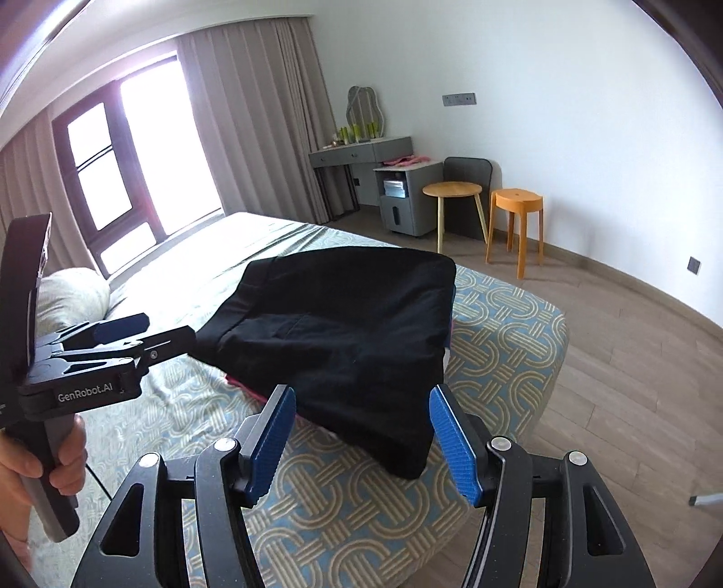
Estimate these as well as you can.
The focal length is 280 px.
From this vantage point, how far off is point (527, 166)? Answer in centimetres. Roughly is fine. 125 centimetres
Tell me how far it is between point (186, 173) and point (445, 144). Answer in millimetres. 2111 millimetres
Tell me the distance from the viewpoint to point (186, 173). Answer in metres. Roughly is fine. 1.84 metres
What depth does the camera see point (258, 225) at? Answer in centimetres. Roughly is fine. 112 centimetres
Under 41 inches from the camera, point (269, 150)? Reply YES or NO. NO
